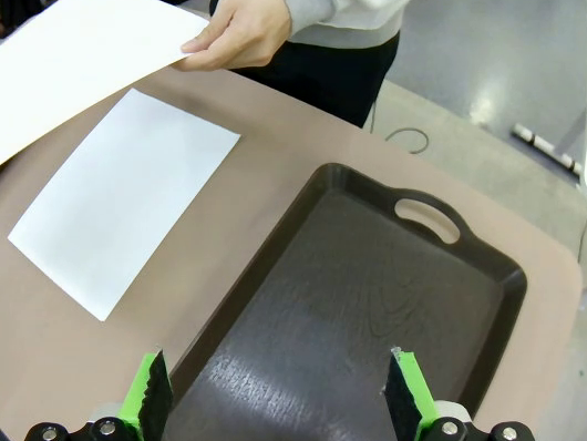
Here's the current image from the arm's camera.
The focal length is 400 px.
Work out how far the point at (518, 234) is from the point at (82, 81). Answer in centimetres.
53.3 centimetres
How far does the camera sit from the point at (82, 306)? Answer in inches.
16.8 inches
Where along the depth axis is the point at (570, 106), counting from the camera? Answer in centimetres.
180.1 centimetres
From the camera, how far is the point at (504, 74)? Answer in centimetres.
187.7 centimetres
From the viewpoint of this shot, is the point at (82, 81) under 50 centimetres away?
yes
